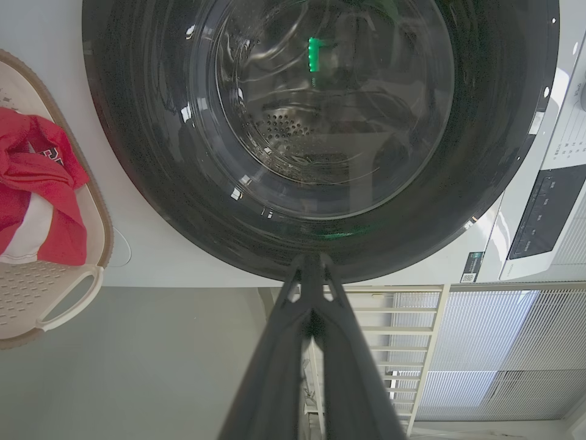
Let me know whether the drum seen at (287, 121) is farther from the camera than 0.8 m.
(1) Yes
(2) No
=> (2) No
How far apart, point to point, are the drum seen at (287, 121) and point (494, 231)?
(1) 0.178 m
(2) 0.330 m
(3) 0.611 m
(4) 0.096 m
=> (2) 0.330 m
How far into the scene is point (392, 249), counting from the camera?
(1) 0.575 m
(2) 0.846 m
(3) 0.391 m
=> (3) 0.391 m
Find the depth of point (494, 231).
(1) 3.152 m
(2) 0.807 m
(3) 0.408 m
(4) 1.594 m
=> (3) 0.408 m
